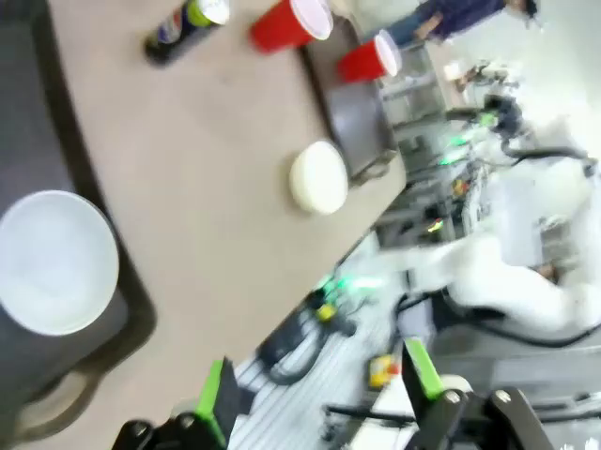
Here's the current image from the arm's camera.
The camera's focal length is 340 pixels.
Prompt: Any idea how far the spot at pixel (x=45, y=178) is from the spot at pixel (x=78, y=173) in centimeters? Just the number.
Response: 3.6

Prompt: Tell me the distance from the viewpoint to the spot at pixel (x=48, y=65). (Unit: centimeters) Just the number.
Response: 24.6

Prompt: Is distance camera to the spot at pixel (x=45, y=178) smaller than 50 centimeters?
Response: Yes

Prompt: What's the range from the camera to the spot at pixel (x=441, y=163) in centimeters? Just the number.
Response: 210.1

